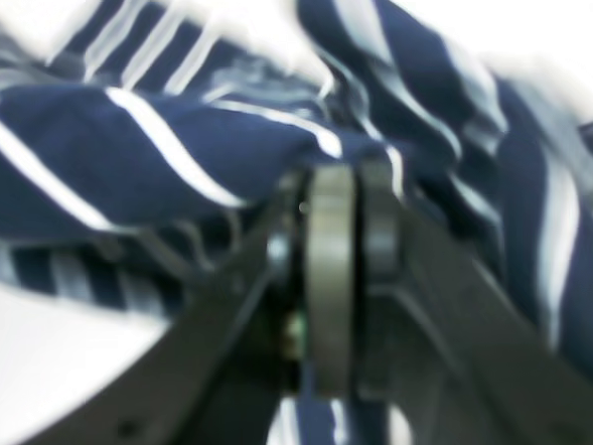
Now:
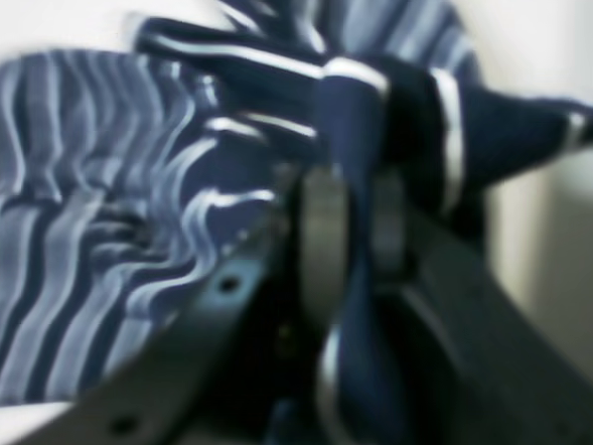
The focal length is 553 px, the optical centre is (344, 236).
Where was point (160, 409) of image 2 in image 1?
on the gripper
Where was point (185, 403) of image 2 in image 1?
on the gripper
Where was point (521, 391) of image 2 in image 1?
on the gripper
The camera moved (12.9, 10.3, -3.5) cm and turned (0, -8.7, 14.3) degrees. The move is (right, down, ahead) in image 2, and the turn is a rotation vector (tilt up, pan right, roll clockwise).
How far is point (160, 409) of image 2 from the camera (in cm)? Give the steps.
In image 1: it moves with the camera, so can't triangulate
Depth ≈ 6.2 cm
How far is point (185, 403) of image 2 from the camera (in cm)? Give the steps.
In image 1: it moves with the camera, so can't triangulate
Depth ≈ 6.3 cm
